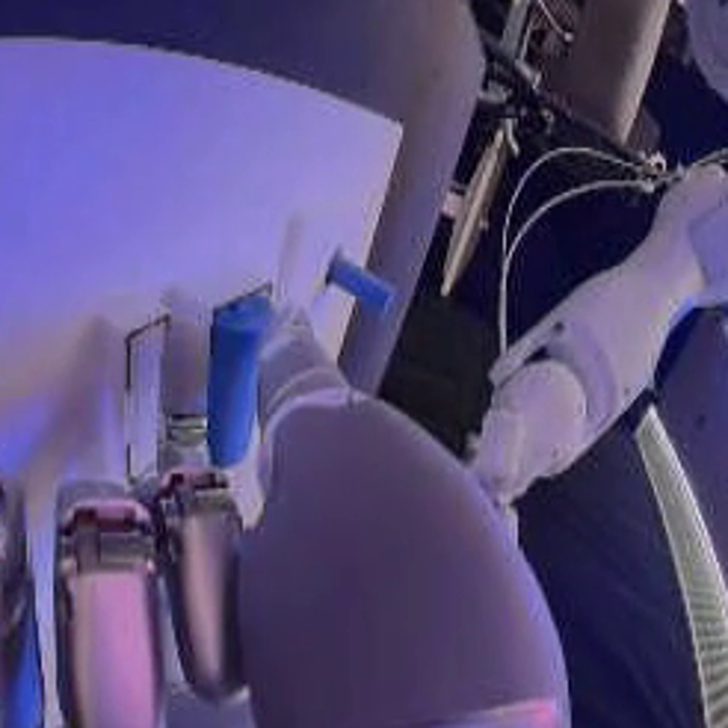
(1) Find the distance between the cylinder @ [238, 365] and the camera. Use cm. Round it. Reply in plain English.
Solution: The distance between the lens and the cylinder @ [238, 365] is 14 cm.
(2) Relative to the camera, is the spot at [587, 400] farther off than the spot at [45, 288]? Return a boolean.
Solution: true
(3) If I'm looking through this camera, how far away is the spot at [593, 682] in cm? Round it. Reply in plain English.
Solution: Relative to the camera, the spot at [593, 682] sits at a depth of 110 cm.
(4) What's the distance to the spot at [279, 184] from the camera position in cm? Round it. Reply in plain English.
Solution: The depth of the spot at [279, 184] is 18 cm.
